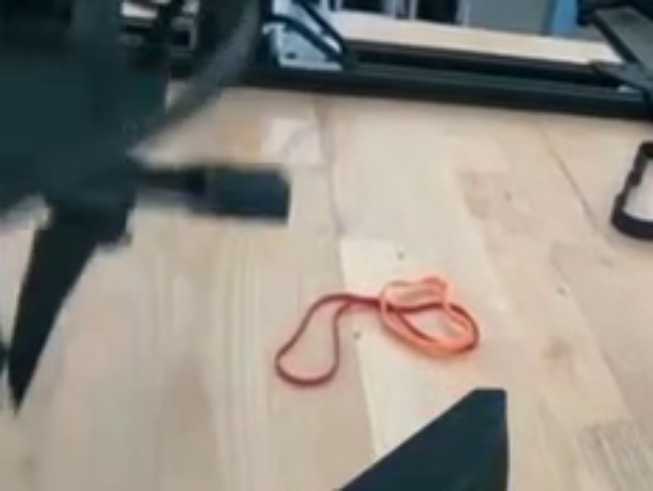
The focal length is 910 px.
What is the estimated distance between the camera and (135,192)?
13.48 inches

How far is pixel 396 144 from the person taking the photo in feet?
2.21

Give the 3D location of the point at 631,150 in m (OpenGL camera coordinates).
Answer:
(0.247, 0.078, -0.709)

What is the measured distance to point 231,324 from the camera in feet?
1.62

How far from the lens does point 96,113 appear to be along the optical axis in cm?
31.4

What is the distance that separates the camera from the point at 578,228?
0.60m

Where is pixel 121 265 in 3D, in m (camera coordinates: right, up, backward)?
(-0.106, -0.011, -0.527)

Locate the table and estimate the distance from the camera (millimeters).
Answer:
(152, 419), 432 millimeters

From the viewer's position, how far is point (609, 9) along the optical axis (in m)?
3.33

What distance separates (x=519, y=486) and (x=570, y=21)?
8.491 feet

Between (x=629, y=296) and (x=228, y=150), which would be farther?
(x=228, y=150)

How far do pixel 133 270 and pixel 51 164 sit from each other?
21.0 centimetres

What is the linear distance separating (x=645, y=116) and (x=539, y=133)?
0.12 m

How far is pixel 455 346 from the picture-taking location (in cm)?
49.0

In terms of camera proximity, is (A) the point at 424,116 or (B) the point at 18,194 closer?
(B) the point at 18,194

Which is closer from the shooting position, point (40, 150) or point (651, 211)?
point (40, 150)

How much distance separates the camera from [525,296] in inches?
20.95

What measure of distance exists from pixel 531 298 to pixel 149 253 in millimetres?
217
